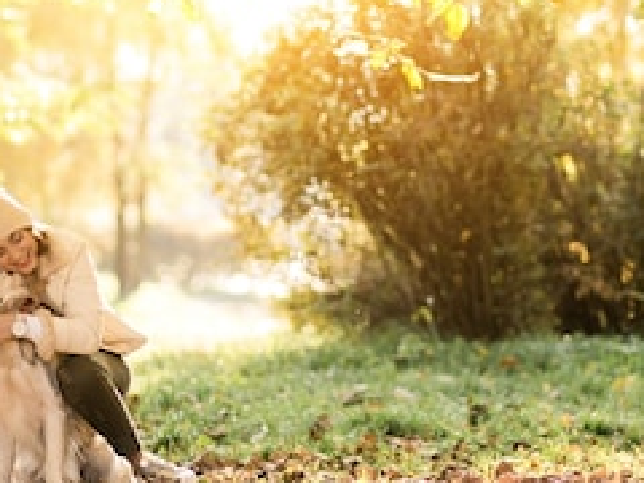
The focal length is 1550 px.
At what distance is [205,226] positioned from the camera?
5226cm

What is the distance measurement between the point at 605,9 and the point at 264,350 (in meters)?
11.2

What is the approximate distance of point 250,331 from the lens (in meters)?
19.1

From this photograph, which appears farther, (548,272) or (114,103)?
(114,103)

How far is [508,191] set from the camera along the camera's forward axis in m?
14.4

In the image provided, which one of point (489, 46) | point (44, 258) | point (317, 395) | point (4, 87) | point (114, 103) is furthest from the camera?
point (114, 103)

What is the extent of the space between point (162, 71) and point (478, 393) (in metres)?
22.7

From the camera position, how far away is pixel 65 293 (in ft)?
23.3

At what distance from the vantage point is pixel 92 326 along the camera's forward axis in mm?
7069

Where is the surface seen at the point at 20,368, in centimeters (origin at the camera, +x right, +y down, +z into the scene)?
(-134, 56, 692)

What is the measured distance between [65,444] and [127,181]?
1022 inches

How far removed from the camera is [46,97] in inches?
725

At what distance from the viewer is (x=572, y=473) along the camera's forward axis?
7.18m

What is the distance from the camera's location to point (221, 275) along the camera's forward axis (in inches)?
1857

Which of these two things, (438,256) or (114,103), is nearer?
(438,256)

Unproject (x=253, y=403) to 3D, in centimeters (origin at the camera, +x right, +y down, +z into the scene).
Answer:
(-47, 110, 1060)

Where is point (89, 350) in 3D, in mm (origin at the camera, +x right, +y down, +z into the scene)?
(-1054, 491, 7064)

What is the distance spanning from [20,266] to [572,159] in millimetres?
8997

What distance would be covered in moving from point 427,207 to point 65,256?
24.7 ft

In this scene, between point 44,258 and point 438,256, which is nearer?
point 44,258

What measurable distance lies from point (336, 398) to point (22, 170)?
969 inches

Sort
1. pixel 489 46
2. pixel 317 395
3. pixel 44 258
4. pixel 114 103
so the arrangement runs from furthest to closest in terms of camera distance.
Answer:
pixel 114 103, pixel 489 46, pixel 317 395, pixel 44 258

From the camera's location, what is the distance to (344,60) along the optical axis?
14.0 metres
